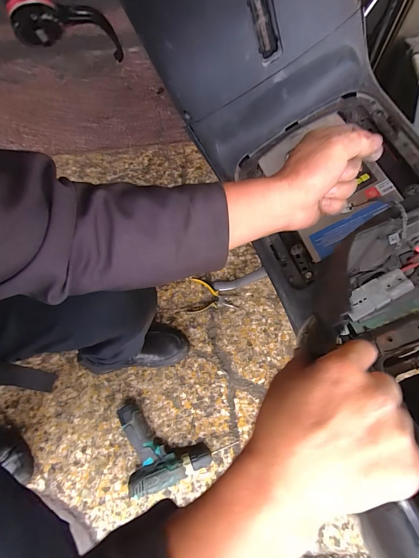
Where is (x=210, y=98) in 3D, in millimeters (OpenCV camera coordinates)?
(1, -349, 592)

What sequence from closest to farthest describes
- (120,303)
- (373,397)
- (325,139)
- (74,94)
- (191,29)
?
(373,397) < (325,139) < (120,303) < (191,29) < (74,94)

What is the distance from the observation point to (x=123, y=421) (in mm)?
656

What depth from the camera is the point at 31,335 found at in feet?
1.153

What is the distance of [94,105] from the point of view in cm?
115.9

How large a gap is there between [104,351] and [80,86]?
4.015ft

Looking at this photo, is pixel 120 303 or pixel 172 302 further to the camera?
pixel 172 302

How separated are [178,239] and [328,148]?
0.521 feet

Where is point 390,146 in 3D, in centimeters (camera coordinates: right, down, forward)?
(34.4, -24.8, 56.6)

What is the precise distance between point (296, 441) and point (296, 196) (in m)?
0.217

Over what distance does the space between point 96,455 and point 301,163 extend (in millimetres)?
758

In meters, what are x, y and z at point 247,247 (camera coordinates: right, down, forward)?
(0.117, -0.094, 0.894)

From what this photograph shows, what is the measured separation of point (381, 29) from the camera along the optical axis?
1.178 meters

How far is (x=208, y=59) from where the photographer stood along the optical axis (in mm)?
548

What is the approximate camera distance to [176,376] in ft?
2.450

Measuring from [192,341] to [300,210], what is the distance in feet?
1.834

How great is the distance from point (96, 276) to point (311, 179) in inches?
8.83

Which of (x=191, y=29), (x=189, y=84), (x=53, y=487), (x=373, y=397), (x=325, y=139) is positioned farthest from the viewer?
(x=53, y=487)

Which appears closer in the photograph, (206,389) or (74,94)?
(206,389)

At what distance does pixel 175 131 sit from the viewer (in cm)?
107.7

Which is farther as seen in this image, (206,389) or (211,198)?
(206,389)

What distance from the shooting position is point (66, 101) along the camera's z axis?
121.7 cm

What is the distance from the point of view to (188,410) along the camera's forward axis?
0.709 m
